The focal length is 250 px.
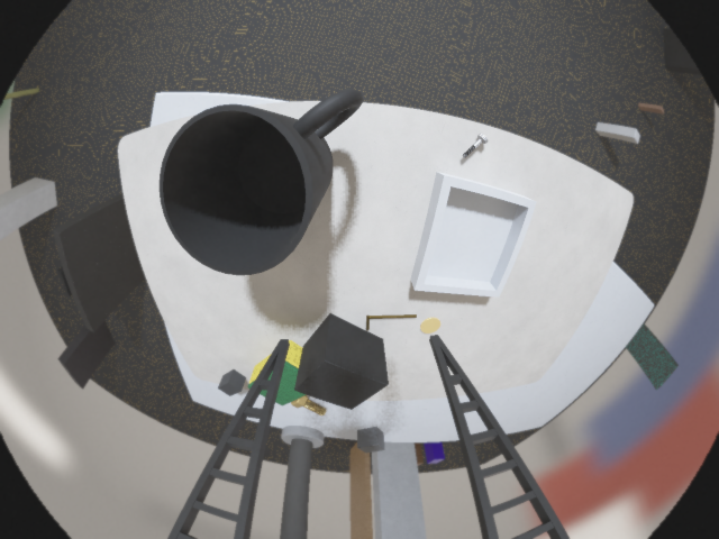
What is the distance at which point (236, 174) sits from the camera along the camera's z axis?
0.172 metres

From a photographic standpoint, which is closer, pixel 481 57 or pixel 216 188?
pixel 216 188

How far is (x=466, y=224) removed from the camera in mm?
204

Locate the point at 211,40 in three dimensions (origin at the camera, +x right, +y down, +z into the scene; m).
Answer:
(-0.661, -1.023, 0.605)

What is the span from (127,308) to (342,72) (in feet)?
7.352

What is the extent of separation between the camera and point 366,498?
1641 millimetres

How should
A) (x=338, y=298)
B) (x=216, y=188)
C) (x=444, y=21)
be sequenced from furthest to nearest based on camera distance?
(x=444, y=21) → (x=338, y=298) → (x=216, y=188)

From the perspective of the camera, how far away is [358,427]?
16.14 inches

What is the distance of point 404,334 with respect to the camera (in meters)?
0.274

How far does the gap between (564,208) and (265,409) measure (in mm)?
309

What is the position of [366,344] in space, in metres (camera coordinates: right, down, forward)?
(0.008, 0.079, 0.250)

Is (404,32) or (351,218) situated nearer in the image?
(351,218)

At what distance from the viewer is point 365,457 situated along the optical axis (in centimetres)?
204.7

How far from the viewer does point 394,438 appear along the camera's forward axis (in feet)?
1.478

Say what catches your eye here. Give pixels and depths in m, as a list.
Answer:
- coin (430, 325): 0.265 m
- hex key (387, 317): 0.255 m
- box (342, 364): 0.207 m
- mug (248, 181): 0.180 m
- tray (470, 237): 0.210 m
- block (231, 383): 0.294 m

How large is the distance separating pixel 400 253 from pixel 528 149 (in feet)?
0.524

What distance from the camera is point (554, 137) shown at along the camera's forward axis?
83.9 cm

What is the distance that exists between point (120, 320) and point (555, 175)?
108.36 inches
